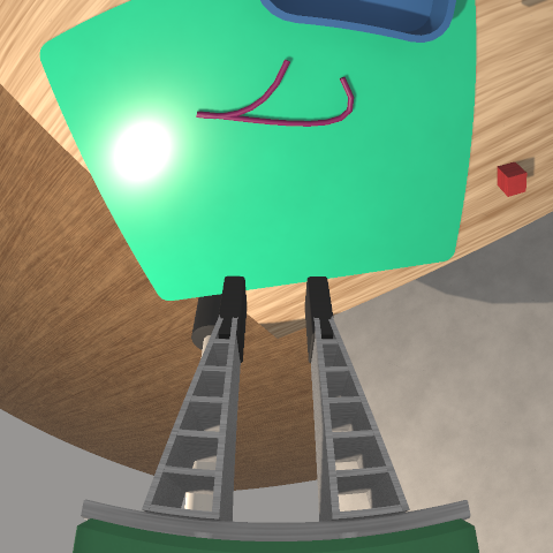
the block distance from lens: 359 millimetres
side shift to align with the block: 299 millimetres right
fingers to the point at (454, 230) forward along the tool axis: 272 millimetres
